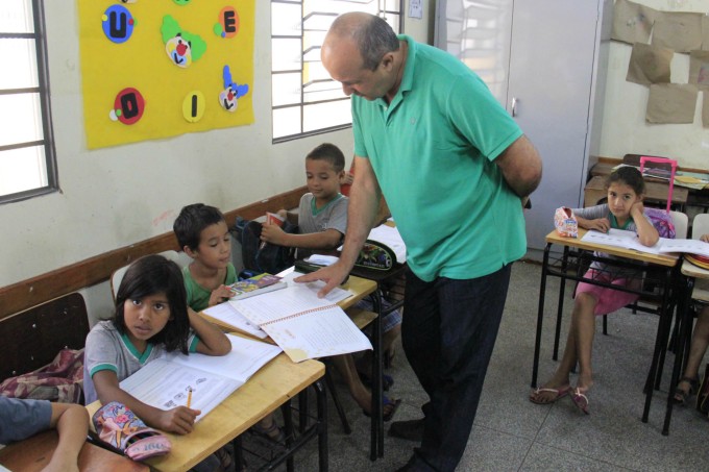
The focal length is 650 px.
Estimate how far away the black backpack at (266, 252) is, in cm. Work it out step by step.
Edge pixels: (233, 231), (298, 231)
True size ≈ 29.2 cm
Apparent size = 298 − 233 = 65 px
Depth = focal length × true size / apparent size = 650 × 29.2 / 65 = 292.0 cm
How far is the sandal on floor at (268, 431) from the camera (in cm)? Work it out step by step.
Edge pixels: (263, 418), (279, 443)
True size ≈ 10.6 cm
Apparent size = √((279 − 263)² + (443 − 418)²) = 30 px
Depth = focal length × true size / apparent size = 650 × 10.6 / 30 = 229.7 cm
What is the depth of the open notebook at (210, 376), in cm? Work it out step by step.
Edge pixels: (121, 386), (280, 349)
True size ≈ 40.8 cm
Apparent size = √((280 − 121)² + (386 − 349)²) = 163 px
Depth = focal length × true size / apparent size = 650 × 40.8 / 163 = 162.7 cm
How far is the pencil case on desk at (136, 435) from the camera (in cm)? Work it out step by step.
Edge pixels: (99, 408), (164, 454)
True size ≈ 16.3 cm
Apparent size = √((164 − 99)² + (454 − 408)²) = 80 px
Depth = focal length × true size / apparent size = 650 × 16.3 / 80 = 132.4 cm
